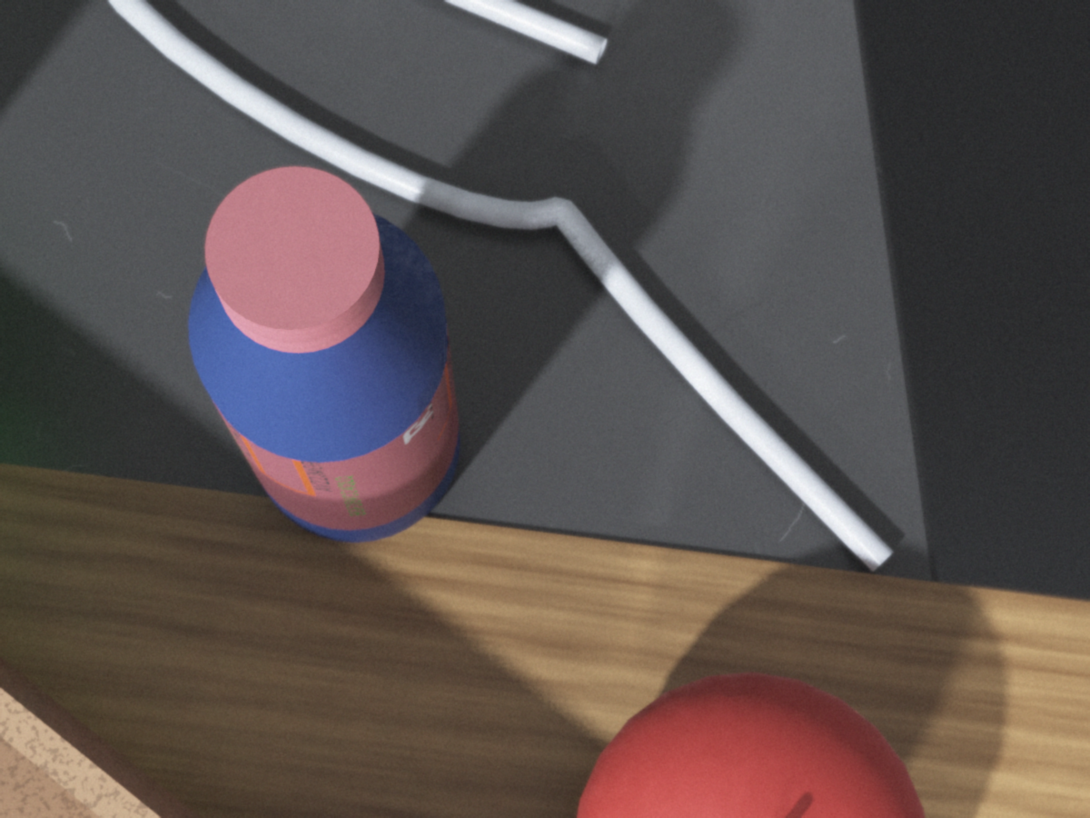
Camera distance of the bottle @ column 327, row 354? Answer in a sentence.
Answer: That's 32.8 centimeters.
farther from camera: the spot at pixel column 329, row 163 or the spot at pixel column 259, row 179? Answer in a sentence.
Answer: The spot at pixel column 329, row 163 is more distant.
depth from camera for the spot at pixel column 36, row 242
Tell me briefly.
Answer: About 45.7 centimeters from the camera.
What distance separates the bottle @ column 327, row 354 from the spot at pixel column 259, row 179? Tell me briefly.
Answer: Close to 3.4 centimeters.
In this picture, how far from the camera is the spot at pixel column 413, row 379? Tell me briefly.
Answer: 34.6 centimeters.
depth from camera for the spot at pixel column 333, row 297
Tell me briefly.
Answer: Depth: 31.2 centimeters.
